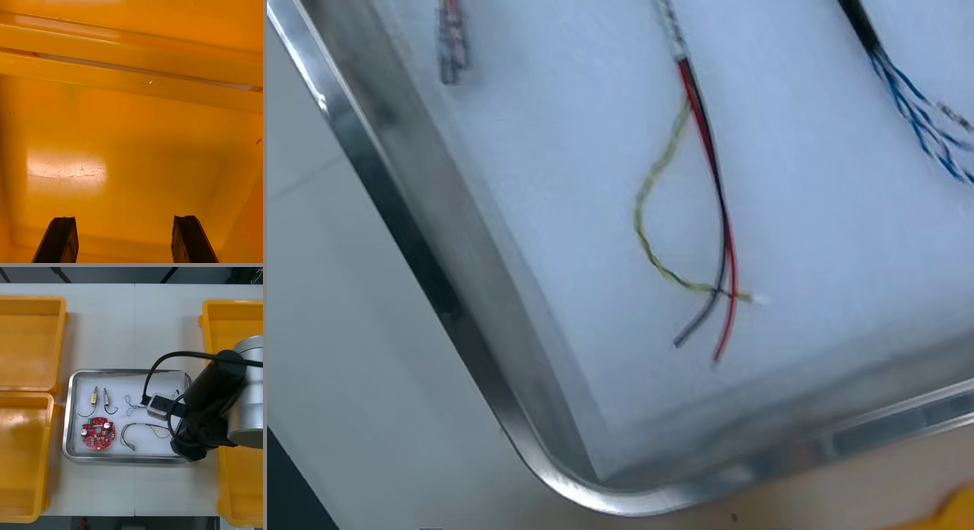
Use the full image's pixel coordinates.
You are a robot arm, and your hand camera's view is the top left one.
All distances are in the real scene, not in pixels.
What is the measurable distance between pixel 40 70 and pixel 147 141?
0.444 feet

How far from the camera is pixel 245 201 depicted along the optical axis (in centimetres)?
27.5

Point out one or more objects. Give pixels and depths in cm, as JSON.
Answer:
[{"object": "bare bin floor", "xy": [132, 132], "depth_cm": 23.3}]

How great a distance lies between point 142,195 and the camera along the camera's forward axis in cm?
27.1

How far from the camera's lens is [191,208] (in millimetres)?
280

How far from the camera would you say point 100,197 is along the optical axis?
0.27 metres

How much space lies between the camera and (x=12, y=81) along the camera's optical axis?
0.684 feet

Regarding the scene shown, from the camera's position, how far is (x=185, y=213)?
28.4cm

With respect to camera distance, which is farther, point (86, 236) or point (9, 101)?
point (86, 236)

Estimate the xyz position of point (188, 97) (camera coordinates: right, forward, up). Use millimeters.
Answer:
(40, 149, 24)

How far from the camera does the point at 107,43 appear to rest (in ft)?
0.44

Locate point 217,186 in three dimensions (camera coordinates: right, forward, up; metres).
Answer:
(0.104, 0.265, -0.066)

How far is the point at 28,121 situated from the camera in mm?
228

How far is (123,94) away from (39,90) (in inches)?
3.31

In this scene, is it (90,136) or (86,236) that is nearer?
(90,136)

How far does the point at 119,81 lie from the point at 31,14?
11.3cm

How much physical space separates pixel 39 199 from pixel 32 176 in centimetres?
3.7

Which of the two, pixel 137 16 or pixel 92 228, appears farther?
pixel 92 228
